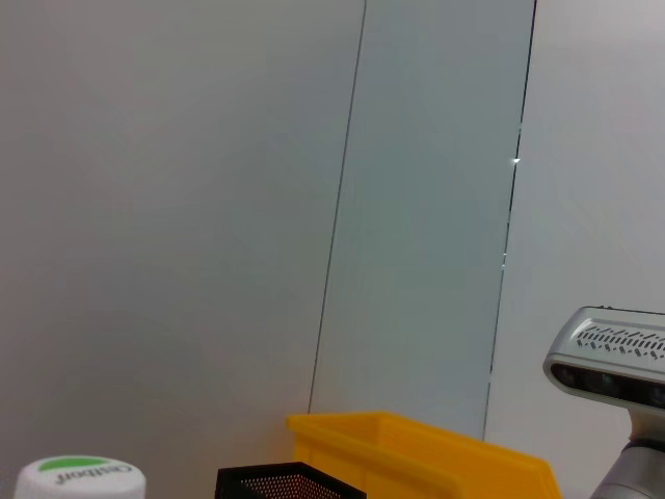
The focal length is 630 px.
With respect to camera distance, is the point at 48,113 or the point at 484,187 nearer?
the point at 48,113

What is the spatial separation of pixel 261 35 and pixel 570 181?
55.1cm

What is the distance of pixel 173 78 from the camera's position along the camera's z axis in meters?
0.51

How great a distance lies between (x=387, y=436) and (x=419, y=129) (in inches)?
14.27

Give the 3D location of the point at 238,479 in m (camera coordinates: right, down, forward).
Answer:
(-0.059, 0.154, 0.432)

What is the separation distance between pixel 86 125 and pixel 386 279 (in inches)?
15.30

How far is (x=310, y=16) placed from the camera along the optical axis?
61.9 centimetres

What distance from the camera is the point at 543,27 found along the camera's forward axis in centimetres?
97.9

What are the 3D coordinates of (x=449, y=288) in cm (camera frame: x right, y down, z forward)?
(16.6, 4.8, 84.6)

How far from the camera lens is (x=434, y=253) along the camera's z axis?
813 mm

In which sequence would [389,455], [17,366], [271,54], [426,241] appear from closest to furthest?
1. [17,366]
2. [389,455]
3. [271,54]
4. [426,241]

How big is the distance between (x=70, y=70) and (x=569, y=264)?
2.354 feet

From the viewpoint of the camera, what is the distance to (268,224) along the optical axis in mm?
590

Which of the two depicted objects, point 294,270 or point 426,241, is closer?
point 294,270

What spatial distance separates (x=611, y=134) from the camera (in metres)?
0.90

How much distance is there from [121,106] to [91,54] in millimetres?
40

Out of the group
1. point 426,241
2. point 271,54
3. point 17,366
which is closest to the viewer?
point 17,366

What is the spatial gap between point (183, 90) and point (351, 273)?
27.3 centimetres

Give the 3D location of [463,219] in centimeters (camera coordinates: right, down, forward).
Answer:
(18.9, -4.4, 86.5)

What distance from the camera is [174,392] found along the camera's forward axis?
0.52 m

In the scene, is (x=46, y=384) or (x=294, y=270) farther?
(x=294, y=270)

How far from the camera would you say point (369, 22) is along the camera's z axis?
0.69 metres

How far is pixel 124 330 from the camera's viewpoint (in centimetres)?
48.5
